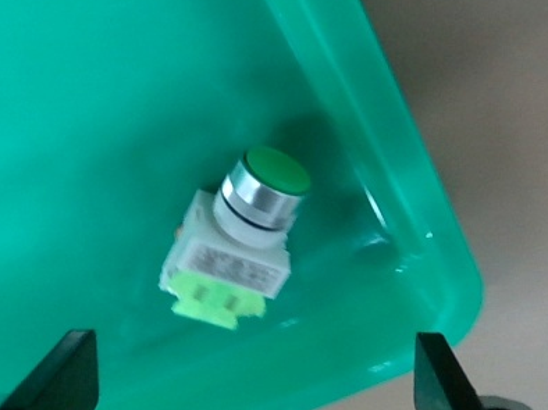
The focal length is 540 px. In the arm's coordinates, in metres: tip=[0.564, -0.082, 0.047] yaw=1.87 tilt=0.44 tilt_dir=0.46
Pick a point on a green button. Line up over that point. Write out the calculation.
Green button: pixel (239, 232)
Spot straight below the gripper: (256, 281)
Offset right in the image ≈ -0.004 m
Offset up in the image ≈ 0.020 m
Image right, in the arm's axes = (cos(yaw), sin(yaw)) = (cos(1.87), sin(1.87)) = (-0.295, 0.956)
Image up, in the arm's axes = (-sin(yaw), cos(yaw)) = (-0.956, -0.295)
Move = offset right · image right + offset up · image up = -0.004 · (-0.295, 0.956) + 0.020 · (-0.956, -0.295) = (-0.018, -0.010) m
Goal = tip + move = (0.564, -0.082) + (-0.018, -0.010) = (0.546, -0.092) m
Length of the move = √((-0.018)² + (-0.010)²) = 0.021 m
Lined up already (within 0.02 m)? 0.021 ≥ 0.02, so no
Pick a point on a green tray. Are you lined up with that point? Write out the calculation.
Green tray: pixel (10, 79)
Spot straight below the gripper: (256, 281)
Offset right in the image ≈ -0.076 m
Offset up in the image ≈ 0.068 m
Image right, in the arm's axes = (cos(yaw), sin(yaw)) = (cos(1.87), sin(1.87)) = (-0.295, 0.956)
Image up, in the arm's axes = (-sin(yaw), cos(yaw)) = (-0.956, -0.295)
Move = offset right · image right + offset up · image up = -0.076 · (-0.295, 0.956) + 0.068 · (-0.956, -0.295) = (-0.043, -0.093) m
Goal = tip + move = (0.564, -0.082) + (-0.043, -0.093) = (0.521, -0.175) m
Length of the move = √((-0.043)² + (-0.093)²) = 0.102 m
Lined up (within 0.02 m)? 0.102 ≥ 0.02, so no
